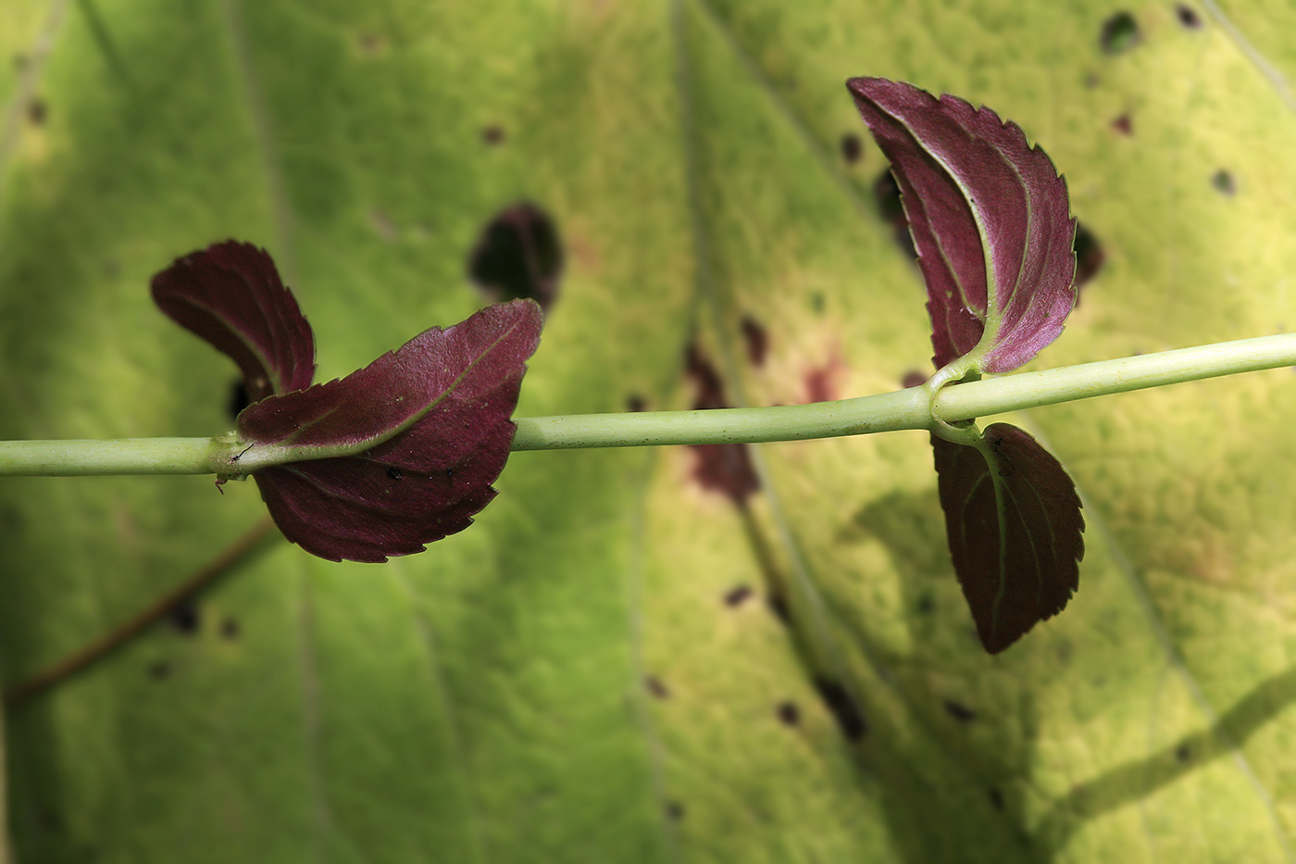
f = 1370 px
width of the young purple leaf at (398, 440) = 11mm.
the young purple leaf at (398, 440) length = 19mm.
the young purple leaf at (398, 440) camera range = 82mm.
